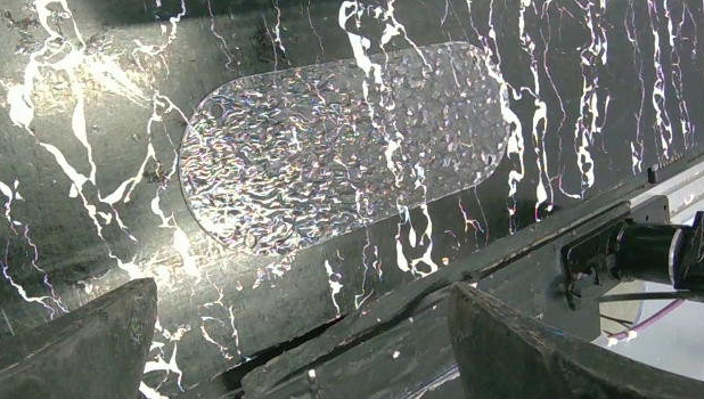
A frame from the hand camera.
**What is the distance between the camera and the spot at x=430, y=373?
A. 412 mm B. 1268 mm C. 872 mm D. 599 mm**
A

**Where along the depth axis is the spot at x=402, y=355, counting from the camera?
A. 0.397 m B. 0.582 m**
A

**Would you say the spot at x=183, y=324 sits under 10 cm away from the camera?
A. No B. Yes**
A

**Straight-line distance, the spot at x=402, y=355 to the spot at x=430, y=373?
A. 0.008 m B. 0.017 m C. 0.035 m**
C

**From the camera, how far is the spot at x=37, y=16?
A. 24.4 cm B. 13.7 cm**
A

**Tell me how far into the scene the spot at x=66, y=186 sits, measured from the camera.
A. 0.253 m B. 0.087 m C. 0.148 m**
A

